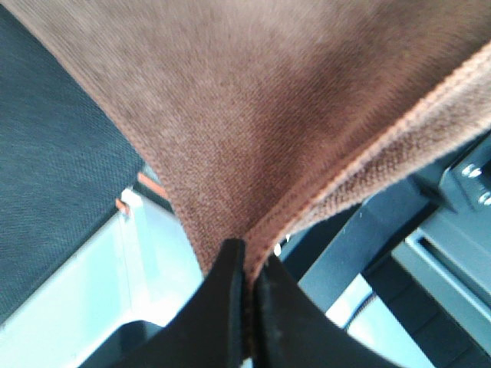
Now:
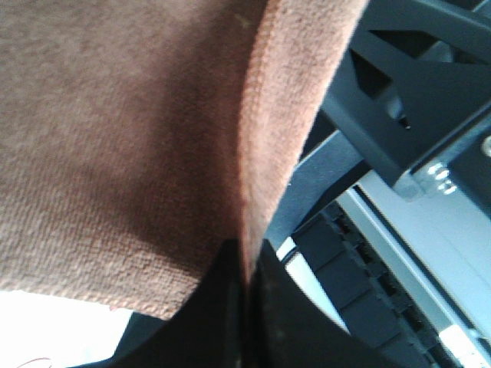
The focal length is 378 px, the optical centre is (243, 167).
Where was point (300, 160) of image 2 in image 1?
[370, 194]
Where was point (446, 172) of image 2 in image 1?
[479, 171]
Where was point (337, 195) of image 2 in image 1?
[404, 237]
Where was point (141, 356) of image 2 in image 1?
on the gripper
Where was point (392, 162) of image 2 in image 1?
[438, 166]
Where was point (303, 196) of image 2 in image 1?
[374, 231]
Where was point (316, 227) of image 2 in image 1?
[387, 265]
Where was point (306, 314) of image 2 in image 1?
on the gripper
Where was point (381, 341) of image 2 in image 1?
[454, 354]
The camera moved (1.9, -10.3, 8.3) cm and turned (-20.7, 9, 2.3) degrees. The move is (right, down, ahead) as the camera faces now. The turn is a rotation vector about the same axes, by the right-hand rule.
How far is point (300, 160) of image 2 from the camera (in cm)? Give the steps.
Same point in image 1: (370, 194)
Lens distortion: small
Without the rotation = (370, 194) rotated by (20.7, -9, -2.3) degrees = (308, 52)
Disparity in y = 52 - 160 = -108 px
Pixels from centre = 52 - 167 = -115 px
Depth = (focal length * move down - pixels from centre * move ahead) / disparity = (378 * (-10.3) - (-115) * 8.3) / (-108) = (-3893.4 - (-954.5)) / (-108) = -2938.9 / (-108) = 27.2 cm
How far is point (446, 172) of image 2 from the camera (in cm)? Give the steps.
Same point in image 1: (479, 171)
Lens distortion: small
Without the rotation = (479, 171) rotated by (20.7, -9, -2.3) degrees = (412, 26)
Disparity in y = 26 - 172 = -146 px
Pixels from centre = 26 - 167 = -141 px
Depth = (focal length * move down - pixels from centre * move ahead) / disparity = (378 * (-10.3) - (-141) * 8.3) / (-146) = (-3893.4 - (-1170.3)) / (-146) = -2723.1 / (-146) = 18.7 cm
